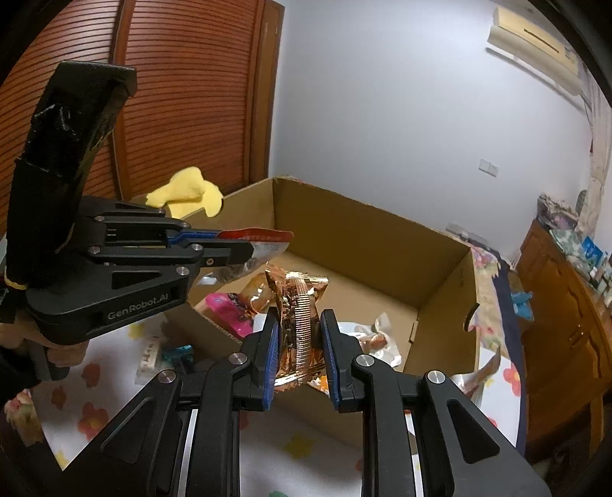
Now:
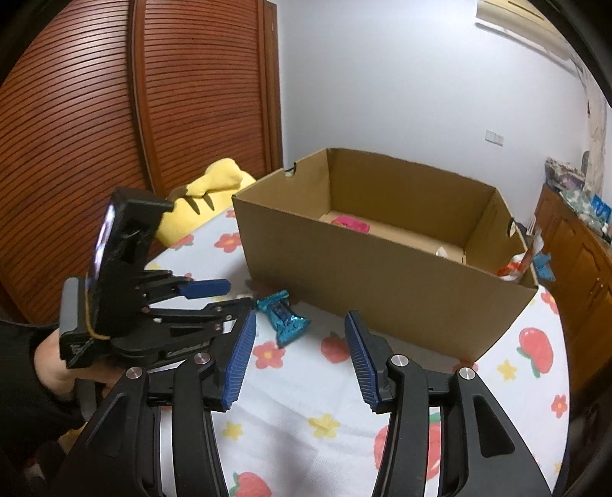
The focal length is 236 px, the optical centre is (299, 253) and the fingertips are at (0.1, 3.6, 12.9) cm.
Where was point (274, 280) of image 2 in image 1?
[186, 331]
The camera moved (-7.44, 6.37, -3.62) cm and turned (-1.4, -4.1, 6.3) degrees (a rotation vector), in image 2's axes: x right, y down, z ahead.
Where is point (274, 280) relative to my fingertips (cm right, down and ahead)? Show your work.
In image 1: (186, 331)
Lens distortion: too large to triangulate
Depth ≈ 28.4 cm
Right of the camera = (x - centre x) · depth / focal length = (274 - 299) · 28.4 / 236 = -3.0 cm
Down from the camera = (y - centre y) · depth / focal length = (280 - 253) · 28.4 / 236 = 3.2 cm
From the fingertips = (right, down, depth) - fingertips = (-3.0, 3.2, 28.4) - (0.1, 3.6, 12.9) = (-3.1, -0.4, 15.5) cm
Would the fingertips close on that exact spot? no
